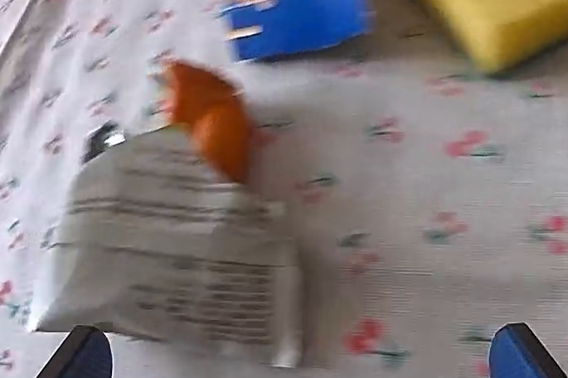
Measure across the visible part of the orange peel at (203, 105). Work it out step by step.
Actual size ≈ 4.8 cm
Edges: (166, 62), (250, 160)
Size in pixels = √((250 - 166)² + (160 - 62)²) = 129 px
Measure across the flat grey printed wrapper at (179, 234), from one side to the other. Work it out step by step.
Actual size ≈ 6.4 cm
Edges: (164, 342), (193, 147)
Size in pixels = √((193 - 164)² + (342 - 147)²) = 197 px
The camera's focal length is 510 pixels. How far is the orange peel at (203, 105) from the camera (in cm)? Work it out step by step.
Distance = focal length × actual size / size in pixels = 510 × 4.8 / 129 = 19.0 cm
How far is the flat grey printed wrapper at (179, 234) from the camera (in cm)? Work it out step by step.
Distance = focal length × actual size / size in pixels = 510 × 6.4 / 197 = 16.6 cm
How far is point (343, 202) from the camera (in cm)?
17.5
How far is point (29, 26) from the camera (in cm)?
27.1
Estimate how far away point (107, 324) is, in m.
0.15
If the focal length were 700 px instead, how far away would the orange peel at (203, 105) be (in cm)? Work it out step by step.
Distance = focal length × actual size / size in pixels = 700 × 4.8 / 129 = 26.0 cm
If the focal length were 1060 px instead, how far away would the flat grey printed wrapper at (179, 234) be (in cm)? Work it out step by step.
Distance = focal length × actual size / size in pixels = 1060 × 6.4 / 197 = 34.4 cm
